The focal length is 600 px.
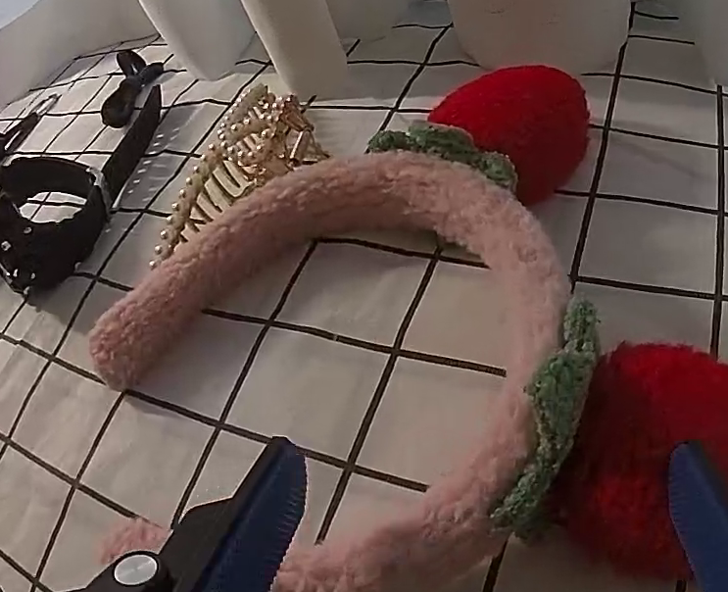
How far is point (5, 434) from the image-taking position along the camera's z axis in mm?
209

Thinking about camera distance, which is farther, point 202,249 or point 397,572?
point 202,249

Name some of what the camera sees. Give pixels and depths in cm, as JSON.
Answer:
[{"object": "pink headband", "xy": [387, 268], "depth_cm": 20.6}]

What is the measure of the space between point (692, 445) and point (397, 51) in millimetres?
253

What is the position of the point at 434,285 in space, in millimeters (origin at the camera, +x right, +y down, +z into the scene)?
(23, -3, 196)

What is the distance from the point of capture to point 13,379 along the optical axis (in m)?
0.23

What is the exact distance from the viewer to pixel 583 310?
13.1 cm

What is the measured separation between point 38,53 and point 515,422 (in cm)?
48.4

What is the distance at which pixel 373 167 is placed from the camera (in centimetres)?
19.3

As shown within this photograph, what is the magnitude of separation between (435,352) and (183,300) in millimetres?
88

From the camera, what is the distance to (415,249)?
8.20 inches

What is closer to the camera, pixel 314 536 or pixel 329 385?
pixel 314 536

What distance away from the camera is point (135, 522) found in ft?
0.55

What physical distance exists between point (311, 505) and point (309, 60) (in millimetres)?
199

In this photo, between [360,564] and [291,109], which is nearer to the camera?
[360,564]

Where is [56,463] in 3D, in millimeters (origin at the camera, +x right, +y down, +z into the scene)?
(-116, 59, 195)

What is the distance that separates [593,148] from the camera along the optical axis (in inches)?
8.53

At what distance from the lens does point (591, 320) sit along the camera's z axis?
0.13 meters
